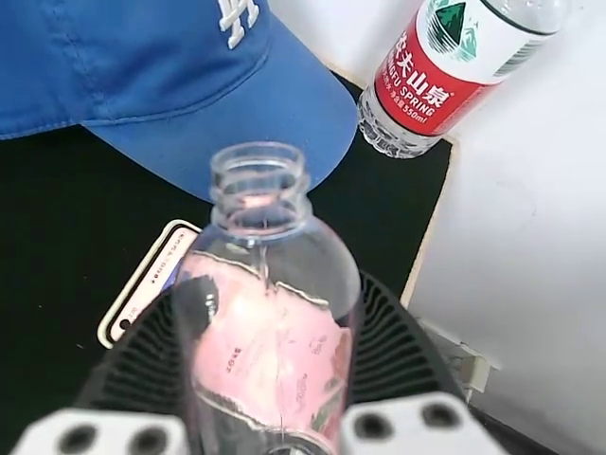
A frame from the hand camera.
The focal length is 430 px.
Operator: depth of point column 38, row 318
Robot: 206 mm
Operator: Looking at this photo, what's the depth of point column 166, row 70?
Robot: 203 mm
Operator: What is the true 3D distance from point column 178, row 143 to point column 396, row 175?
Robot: 144 mm
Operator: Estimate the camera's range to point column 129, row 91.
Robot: 208 mm
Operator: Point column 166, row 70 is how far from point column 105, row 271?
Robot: 104 mm
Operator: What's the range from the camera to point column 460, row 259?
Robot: 502 mm
